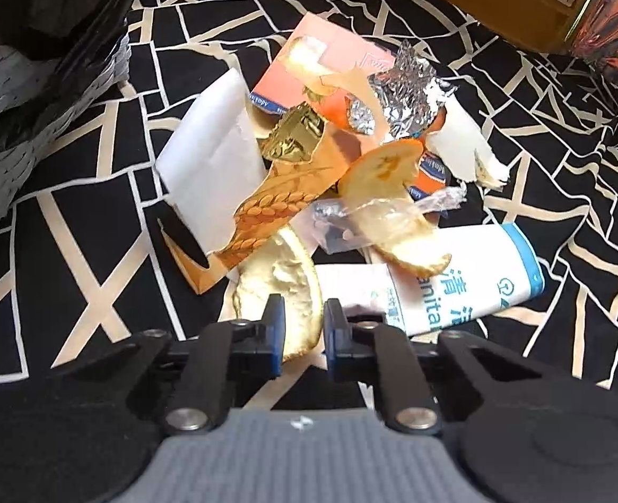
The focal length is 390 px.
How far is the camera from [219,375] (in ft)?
0.241

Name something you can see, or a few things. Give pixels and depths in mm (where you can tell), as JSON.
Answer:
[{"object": "white sheet", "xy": [211, 159], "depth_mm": 181}, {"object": "pale yellow peel", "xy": [278, 277]}, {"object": "orange box", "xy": [334, 66], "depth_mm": 225}, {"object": "white wipes pack", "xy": [461, 281], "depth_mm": 216}, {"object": "cloth", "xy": [59, 275], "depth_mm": 175}]

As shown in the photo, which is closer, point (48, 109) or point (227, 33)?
point (48, 109)

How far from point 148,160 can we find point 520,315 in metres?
0.245

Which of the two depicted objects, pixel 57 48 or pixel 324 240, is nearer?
pixel 57 48

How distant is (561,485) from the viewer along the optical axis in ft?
0.128

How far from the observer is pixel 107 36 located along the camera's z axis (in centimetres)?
14.8

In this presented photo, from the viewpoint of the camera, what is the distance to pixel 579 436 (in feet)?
0.155

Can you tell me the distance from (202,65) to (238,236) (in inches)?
6.24

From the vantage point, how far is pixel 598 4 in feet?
1.039

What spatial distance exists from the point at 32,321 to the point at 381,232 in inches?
7.54

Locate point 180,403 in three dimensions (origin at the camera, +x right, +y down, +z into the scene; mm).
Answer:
(-22, 27, 63)

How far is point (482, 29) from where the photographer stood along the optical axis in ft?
1.136

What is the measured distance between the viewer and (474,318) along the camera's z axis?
21.0 cm

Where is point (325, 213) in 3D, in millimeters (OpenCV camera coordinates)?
(9, -20, 207)

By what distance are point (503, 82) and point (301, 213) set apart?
29.7cm

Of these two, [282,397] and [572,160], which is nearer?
[282,397]

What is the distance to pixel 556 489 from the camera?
0.039 m
